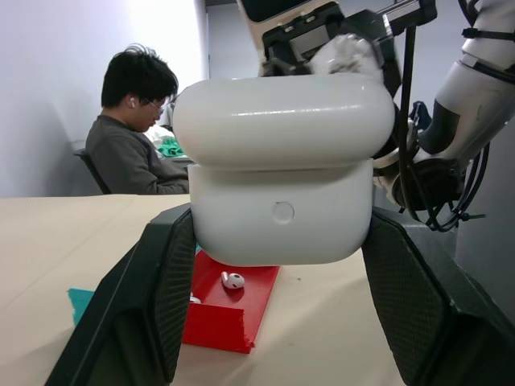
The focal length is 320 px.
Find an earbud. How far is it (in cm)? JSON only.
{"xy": [233, 281], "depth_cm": 31.5}
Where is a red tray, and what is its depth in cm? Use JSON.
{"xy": [222, 323], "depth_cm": 22.8}
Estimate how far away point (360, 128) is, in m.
0.073
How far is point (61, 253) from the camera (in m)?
0.438
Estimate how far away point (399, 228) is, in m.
0.076
